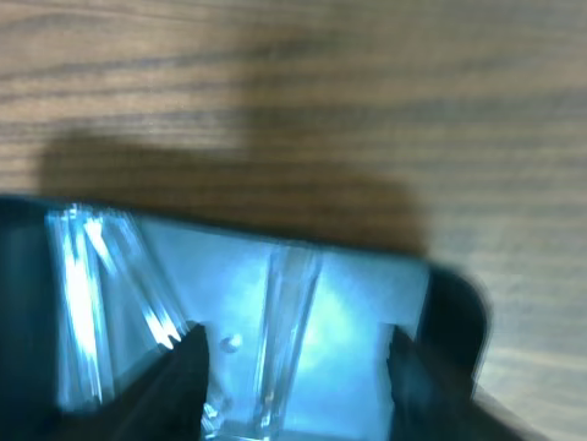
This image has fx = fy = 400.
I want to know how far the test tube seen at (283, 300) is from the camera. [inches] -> about 7.1 in
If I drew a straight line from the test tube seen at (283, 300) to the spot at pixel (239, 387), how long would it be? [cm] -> about 5.0 cm
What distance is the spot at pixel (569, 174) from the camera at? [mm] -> about 161 mm
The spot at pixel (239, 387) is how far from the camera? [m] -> about 0.189 m
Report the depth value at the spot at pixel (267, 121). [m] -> about 0.165 m
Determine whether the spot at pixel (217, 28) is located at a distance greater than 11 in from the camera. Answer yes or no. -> no
